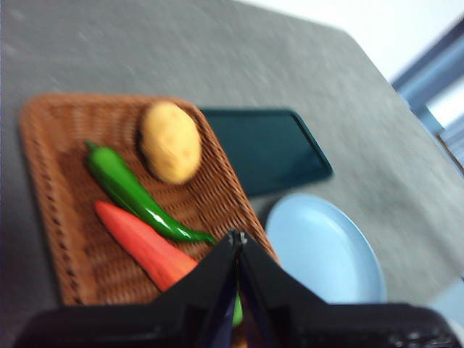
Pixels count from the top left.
In the wrist camera image, the vertical offset of the carrot at [148, 247] from the gripper's pointing line is 98mm down.
To be in line with the carrot at [148, 247], the fingertips should slide 82mm to the left.
Along where the gripper points, the separation between its tips and the long green pepper at [133, 196] is 188mm.
From the fingertips, the distance to the yellow-orange potato at [170, 141] comes to 239mm.
The depth of the carrot at [148, 247] is 304mm.
